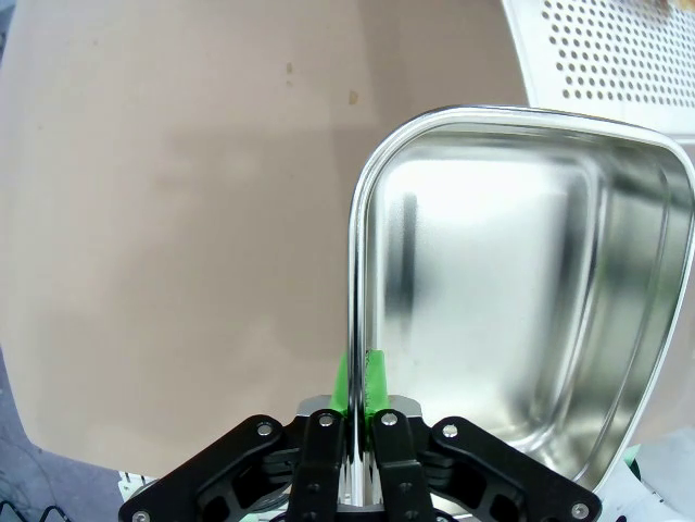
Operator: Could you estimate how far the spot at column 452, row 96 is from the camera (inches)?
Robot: 12.5
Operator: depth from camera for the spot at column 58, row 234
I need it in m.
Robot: 0.299
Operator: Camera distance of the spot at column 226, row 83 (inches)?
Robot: 11.5
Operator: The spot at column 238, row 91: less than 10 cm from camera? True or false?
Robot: false
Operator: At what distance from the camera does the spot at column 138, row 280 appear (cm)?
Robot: 31.9
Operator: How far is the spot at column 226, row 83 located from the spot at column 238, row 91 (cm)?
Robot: 1.3
